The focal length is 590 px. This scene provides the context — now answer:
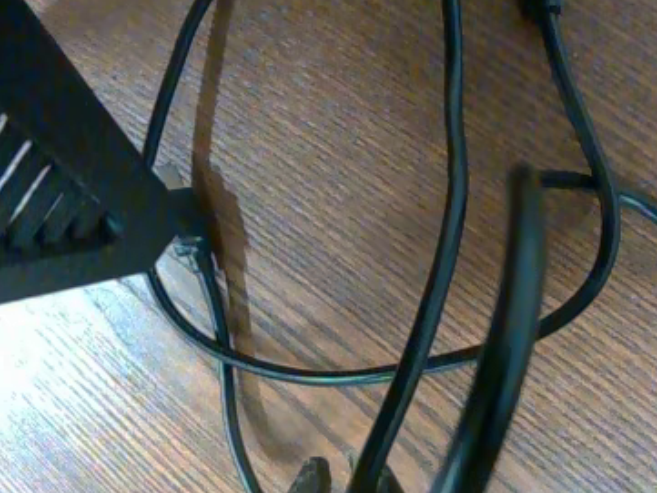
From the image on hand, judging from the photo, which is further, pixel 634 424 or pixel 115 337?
pixel 115 337

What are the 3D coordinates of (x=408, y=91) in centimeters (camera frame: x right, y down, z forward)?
(1.9, -3.6, 13.9)

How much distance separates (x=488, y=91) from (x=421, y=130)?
0.02 metres

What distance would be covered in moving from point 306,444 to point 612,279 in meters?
0.08

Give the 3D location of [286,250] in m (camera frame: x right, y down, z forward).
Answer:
(-0.010, 0.001, 0.147)

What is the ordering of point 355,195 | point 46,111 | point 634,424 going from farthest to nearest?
point 355,195 → point 634,424 → point 46,111

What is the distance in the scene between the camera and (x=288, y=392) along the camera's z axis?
0.14m

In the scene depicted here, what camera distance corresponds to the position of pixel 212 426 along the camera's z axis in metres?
0.15

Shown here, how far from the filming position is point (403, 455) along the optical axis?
0.14m

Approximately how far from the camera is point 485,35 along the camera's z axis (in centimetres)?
13.5

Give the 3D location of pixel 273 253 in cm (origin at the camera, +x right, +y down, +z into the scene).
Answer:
(-1.3, 0.2, 14.8)

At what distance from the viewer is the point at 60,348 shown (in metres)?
0.17

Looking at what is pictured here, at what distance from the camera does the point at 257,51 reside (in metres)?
0.15

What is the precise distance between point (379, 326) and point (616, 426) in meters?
0.06

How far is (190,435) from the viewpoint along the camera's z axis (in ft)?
0.50

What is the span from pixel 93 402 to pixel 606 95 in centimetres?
15.0

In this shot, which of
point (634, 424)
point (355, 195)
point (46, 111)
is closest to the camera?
point (46, 111)

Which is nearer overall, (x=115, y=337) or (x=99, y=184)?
(x=99, y=184)

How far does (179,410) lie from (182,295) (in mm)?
30

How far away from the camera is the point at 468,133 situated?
0.14 metres

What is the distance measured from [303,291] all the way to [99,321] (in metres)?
0.06

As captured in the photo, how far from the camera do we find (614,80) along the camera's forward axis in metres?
0.13

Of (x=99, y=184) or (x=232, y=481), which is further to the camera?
(x=232, y=481)
